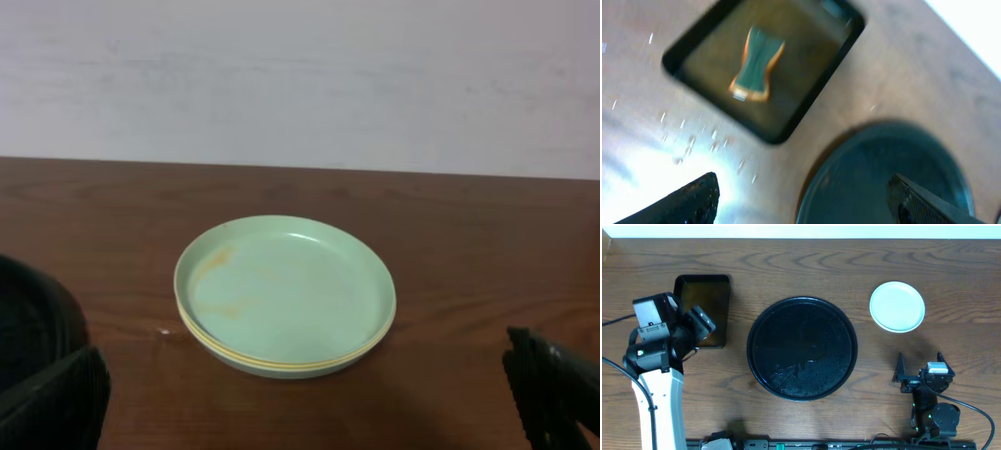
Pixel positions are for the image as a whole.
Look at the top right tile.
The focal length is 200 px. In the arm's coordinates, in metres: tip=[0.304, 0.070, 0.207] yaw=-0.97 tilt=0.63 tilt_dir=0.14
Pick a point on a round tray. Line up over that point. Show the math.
Round tray: pixel (883, 168)
Spot straight below the gripper: (757, 148)
Gap right in the picture ≈ 0.218 m
Gap up in the picture ≈ -0.037 m
Picture right, in the arm's axes = (cos(yaw), sin(yaw)) = (cos(-0.97), sin(-0.97)) = (0.565, -0.825)
Picture up, in the arm's axes = (-sin(yaw), cos(yaw)) = (0.825, 0.565)
Move = gap right × picture right + gap up × picture up = 0.218 × (0.565, -0.825) + (-0.037) × (0.825, 0.565) = (0.093, -0.201) m
Goal = tip + move = (0.304, 0.070) + (0.093, -0.201) = (0.397, -0.131) m
Distance to move = √(0.093² + (-0.201)²) = 0.221 m
Lined up before moving (within 0.02 m)? 0.221 ≥ 0.02, so no
